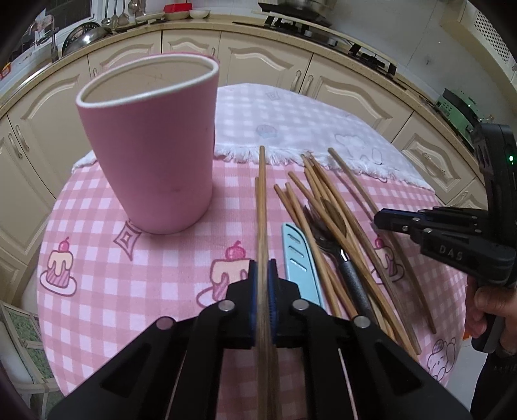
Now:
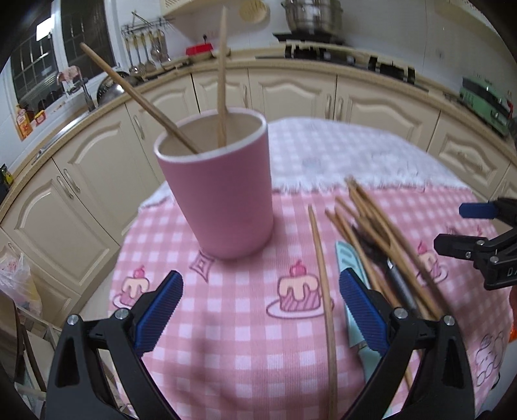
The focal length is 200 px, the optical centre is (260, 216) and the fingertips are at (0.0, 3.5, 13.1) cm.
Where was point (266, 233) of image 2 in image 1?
[202, 205]
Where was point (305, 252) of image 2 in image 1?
[246, 232]
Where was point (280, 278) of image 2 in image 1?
[215, 261]
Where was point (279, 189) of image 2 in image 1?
[224, 155]
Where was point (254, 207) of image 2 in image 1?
[187, 171]
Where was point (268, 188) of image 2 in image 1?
[209, 151]
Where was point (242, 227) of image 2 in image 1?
[169, 198]
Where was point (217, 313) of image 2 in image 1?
[142, 299]
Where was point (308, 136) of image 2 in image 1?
[268, 104]
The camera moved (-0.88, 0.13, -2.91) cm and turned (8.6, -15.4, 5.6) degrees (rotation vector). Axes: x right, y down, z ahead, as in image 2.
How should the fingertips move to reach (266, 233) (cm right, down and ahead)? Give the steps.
Same point in image 1: (202, 205)
Lens distortion: small
Corrected for the turn = (202, 205) rotated by (-8.6, 15.4, -5.6) degrees = (258, 238)
Disparity in x = 258 - 266 = -8 px, too small to triangulate
Depth by eye ≈ 17.8 cm
Right of the camera = (x - centre x) · depth / focal length = (266 - 260) · 17.8 / 200 = 0.5 cm
Down from the camera = (y - centre y) · depth / focal length = (233 - 216) · 17.8 / 200 = 1.5 cm
Offset = (right, down, depth) - fingertips = (0.5, 1.5, 17.8) - (0.0, 3.5, 13.1) = (0.5, -2.0, 4.7) cm
Is that point where the fingertips would close? no
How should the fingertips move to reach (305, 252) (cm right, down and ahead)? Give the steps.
Same point in image 1: (246, 232)
Lens distortion: too large to triangulate
Depth by eye ≈ 17.9 cm
Right of the camera ≈ 4.2 cm
Down from the camera ≈ 3.3 cm
Offset = (right, down, depth) - fingertips = (4.2, 3.3, 17.9) - (0.0, 3.5, 13.1) = (4.2, -0.2, 4.8) cm
Is that point where the fingertips would close? no
